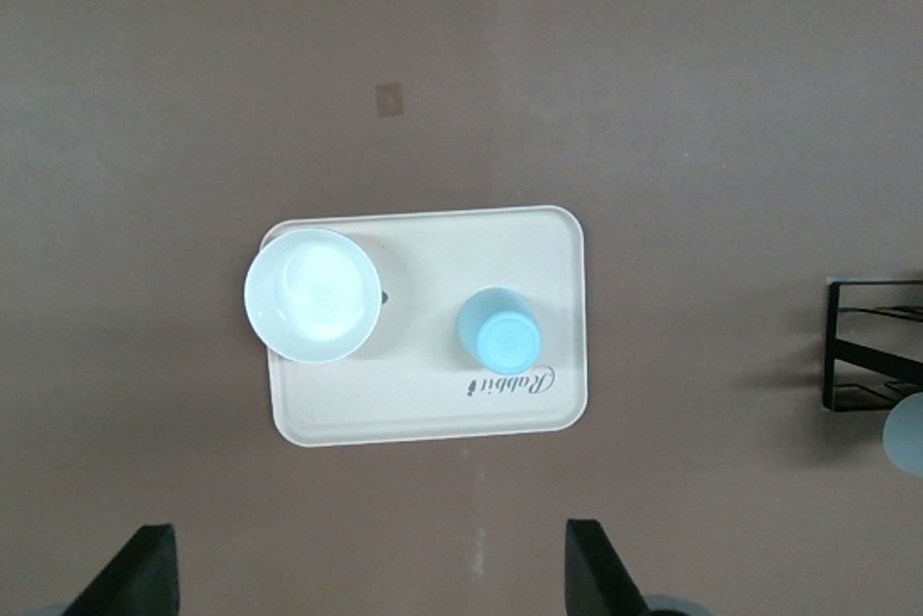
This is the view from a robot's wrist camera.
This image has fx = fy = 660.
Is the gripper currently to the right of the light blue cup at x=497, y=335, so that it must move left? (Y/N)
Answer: N
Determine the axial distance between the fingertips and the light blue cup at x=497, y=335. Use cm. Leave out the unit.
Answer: 38.6
